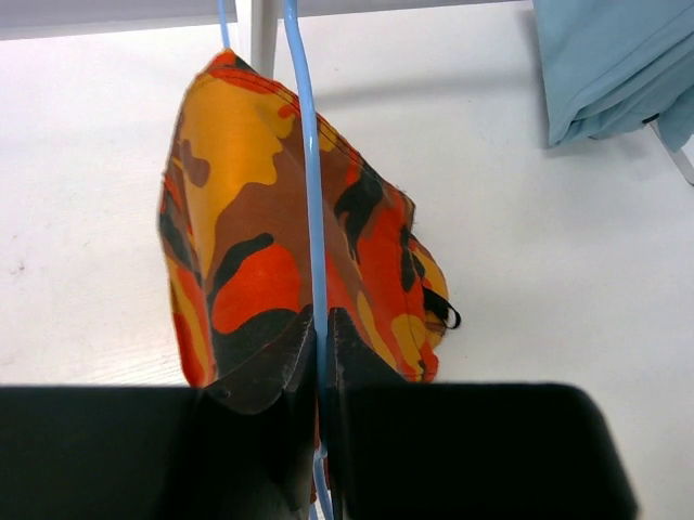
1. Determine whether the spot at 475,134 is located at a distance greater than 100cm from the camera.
no
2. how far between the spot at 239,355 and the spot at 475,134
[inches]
18.4
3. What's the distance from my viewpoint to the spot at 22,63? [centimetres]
47.6
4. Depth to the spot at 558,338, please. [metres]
0.465
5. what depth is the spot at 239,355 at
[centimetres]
17.8
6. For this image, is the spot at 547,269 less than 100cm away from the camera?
yes
